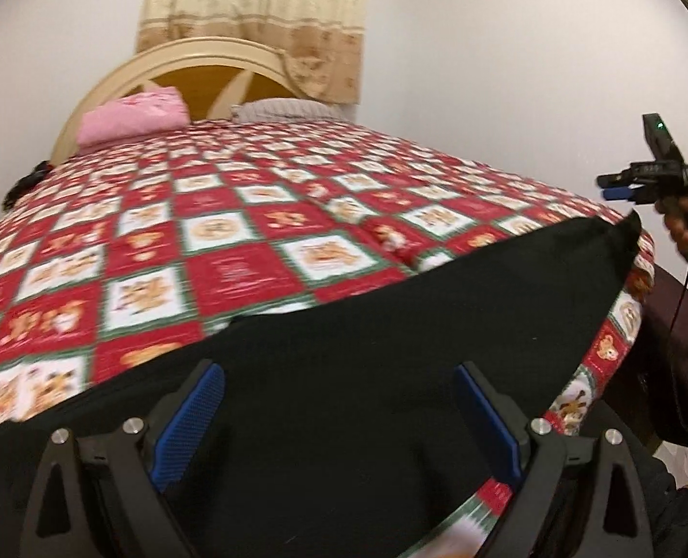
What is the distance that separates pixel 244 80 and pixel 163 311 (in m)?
1.772

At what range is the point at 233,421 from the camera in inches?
5.24

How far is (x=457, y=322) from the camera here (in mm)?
210

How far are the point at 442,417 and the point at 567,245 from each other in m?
0.286

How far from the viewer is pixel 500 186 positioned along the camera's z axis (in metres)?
0.637

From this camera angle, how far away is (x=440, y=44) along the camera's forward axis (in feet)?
4.989

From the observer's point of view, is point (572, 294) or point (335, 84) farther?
point (335, 84)

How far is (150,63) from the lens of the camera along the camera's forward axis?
3.440 ft

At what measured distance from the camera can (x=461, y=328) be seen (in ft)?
0.675

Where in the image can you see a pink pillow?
(131, 118)

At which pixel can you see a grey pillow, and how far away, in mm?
[287, 110], 1411 mm

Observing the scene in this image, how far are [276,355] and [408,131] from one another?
2333 mm

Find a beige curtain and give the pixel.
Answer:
(252, 4)

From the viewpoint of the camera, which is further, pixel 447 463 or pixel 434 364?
pixel 434 364

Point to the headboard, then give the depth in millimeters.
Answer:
(185, 55), 1137 millimeters

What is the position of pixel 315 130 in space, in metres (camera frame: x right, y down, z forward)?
(-0.115, -0.612, 1.113)

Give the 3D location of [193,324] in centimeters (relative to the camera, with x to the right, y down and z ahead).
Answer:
(-11.4, 3.5, 20.3)

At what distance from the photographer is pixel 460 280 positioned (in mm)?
252

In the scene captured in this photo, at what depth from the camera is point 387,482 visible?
0.374 ft

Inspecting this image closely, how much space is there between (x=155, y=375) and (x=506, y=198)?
0.567 metres

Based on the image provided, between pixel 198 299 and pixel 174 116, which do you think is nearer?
pixel 198 299
